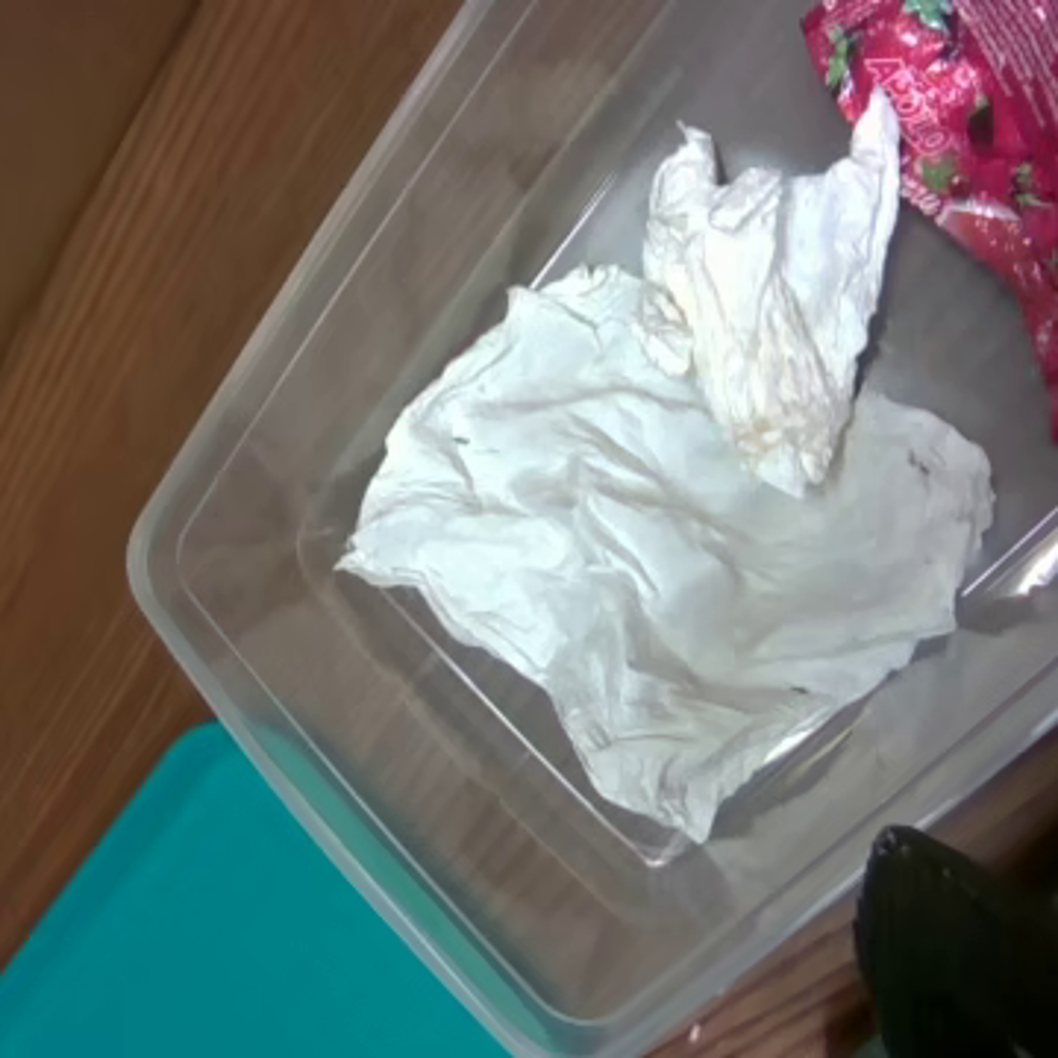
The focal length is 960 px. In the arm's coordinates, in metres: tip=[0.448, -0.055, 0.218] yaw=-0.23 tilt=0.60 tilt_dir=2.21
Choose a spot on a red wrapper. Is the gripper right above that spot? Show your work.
Red wrapper: at (988, 69)
Spot straight below the gripper: (731, 612)
Error right in the picture ≈ 0.060 m
Error up in the picture ≈ 0.143 m
Picture right, in the arm's axes = (cos(yaw), sin(yaw)) = (cos(-0.23), sin(-0.23)) = (0.974, -0.228)
Picture up, in the arm's axes = (-sin(yaw), cos(yaw)) = (0.228, 0.974)
Move = error right × picture right + error up × picture up = 0.060 × (0.974, -0.228) + 0.143 × (0.228, 0.974) = (0.091, 0.126) m
New position = tip + move = (0.448, -0.055) + (0.091, 0.126) = (0.539, 0.071) m
Distance to move = √(0.091² + 0.126²) = 0.155 m
Lined up (within 0.02 m)? 0.155 ≥ 0.02, so no
